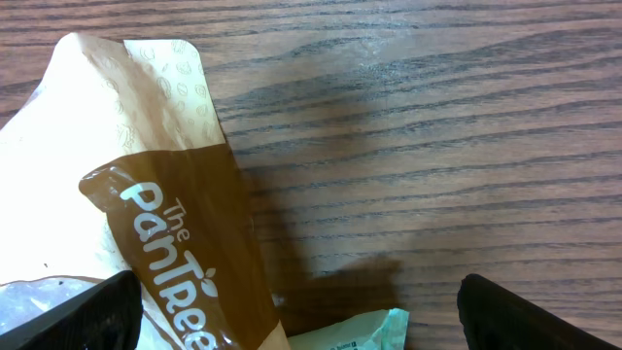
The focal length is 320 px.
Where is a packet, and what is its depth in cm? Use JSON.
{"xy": [123, 194], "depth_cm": 9.0}
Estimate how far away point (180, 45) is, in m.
0.128
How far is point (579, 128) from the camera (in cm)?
12.5
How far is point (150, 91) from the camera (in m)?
0.109
